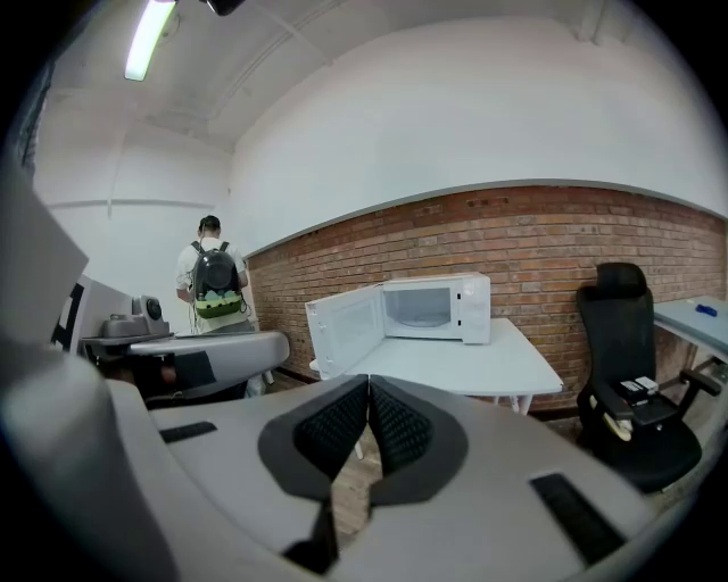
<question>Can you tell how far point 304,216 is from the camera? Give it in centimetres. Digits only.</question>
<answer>120.4</answer>
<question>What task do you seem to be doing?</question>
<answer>Opening or closing a microwave</answer>
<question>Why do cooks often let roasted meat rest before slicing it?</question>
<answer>Resting helps the meat keep more of its juices when it is cut.</answer>
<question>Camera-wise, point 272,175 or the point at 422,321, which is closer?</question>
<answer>point at 422,321</answer>
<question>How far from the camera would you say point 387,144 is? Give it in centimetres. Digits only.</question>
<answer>82.7</answer>
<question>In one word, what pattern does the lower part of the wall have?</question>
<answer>Brick</answer>
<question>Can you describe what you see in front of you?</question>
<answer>A gripper is in front of a white table holding an open white microwave, with a brick and white wall behind it, a black office chair to the right and a person wearing a backpack to the left.</answer>
